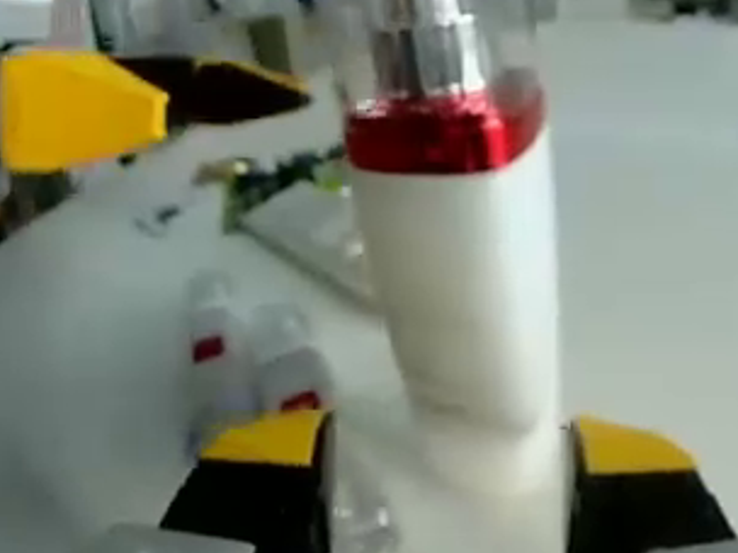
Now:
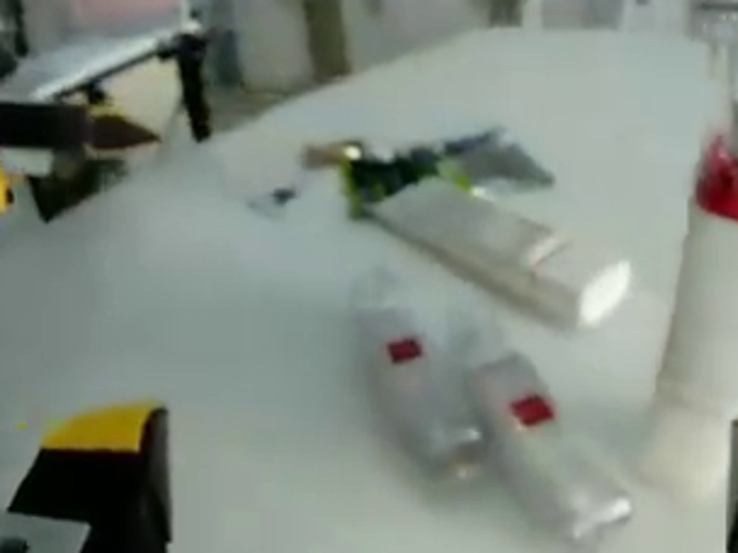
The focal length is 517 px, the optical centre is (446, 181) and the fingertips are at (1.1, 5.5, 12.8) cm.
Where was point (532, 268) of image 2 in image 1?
[355, 261]
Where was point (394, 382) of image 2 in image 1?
[192, 381]
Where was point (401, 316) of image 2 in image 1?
[216, 317]
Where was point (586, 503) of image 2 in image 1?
[349, 514]
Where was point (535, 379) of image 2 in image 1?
[319, 374]
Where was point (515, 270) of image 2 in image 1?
[343, 265]
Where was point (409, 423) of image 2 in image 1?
[196, 425]
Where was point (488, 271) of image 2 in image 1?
[330, 271]
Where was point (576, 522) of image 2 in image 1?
[337, 537]
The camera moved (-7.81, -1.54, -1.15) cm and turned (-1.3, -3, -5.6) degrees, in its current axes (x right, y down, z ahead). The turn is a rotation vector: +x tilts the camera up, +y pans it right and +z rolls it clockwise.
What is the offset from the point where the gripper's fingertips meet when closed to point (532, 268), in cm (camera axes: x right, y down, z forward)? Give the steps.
Same point in image 1: (355, 261)
Lens distortion: small
Without the rotation = (355, 261) rotated by (1.3, 3, 5.6) degrees = (376, 241)
Shift in x = 376 - 532 = -156 px
Pixels from centre = 376 - 446 = -70 px
Depth = (focal length * move right - pixels from centre * move ahead) / shift = (517 * (-7.81) - (-70) * (-1.15)) / (-156) = (-4037.77 - 80.5) / (-156) = -4118.27 / (-156) = 26.4 cm
Right of the camera = (x - centre x) * depth / focal length = (532 - 446) * 26.4 / 517 = 4.4 cm
Down from the camera = (y - centre y) * depth / focal length = (268 - 181) * 26.4 / 517 = 4.4 cm
Offset = (right, down, depth) - fingertips = (4.4, 4.4, 26.4) - (1.1, 5.5, 12.8) = (3.3, -1.1, 13.6) cm
Between the fingers? no
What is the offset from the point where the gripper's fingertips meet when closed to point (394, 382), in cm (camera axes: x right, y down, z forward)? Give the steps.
Same point in image 1: (192, 381)
Lens distortion: too large to triangulate
Depth: about 19.5 cm
Right of the camera: about -2.1 cm
Down from the camera: about 8.0 cm
Offset = (right, down, depth) - fingertips = (-2.1, 8.0, 19.5) - (1.1, 5.5, 12.8) = (-3.2, 2.5, 6.7) cm
Between the fingers? no
